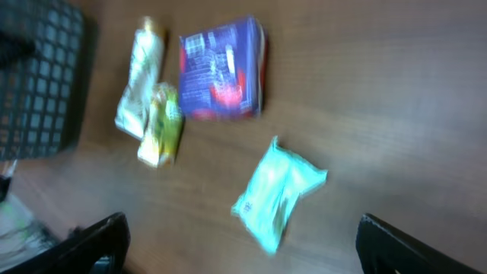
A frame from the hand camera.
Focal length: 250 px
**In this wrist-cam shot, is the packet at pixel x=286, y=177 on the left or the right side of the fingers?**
It's right for the packet at pixel x=286, y=177.

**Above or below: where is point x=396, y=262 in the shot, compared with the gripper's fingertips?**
In the shot, point x=396, y=262 is below the gripper's fingertips.

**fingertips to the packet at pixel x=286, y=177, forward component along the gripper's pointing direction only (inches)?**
Around 7.1 inches forward.

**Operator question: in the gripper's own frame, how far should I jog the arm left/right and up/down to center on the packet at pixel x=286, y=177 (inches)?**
It's 2.1 inches right and 3.9 inches down in the gripper's frame.

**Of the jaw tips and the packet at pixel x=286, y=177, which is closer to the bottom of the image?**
The jaw tips are closer to the bottom edge than the packet at pixel x=286, y=177.

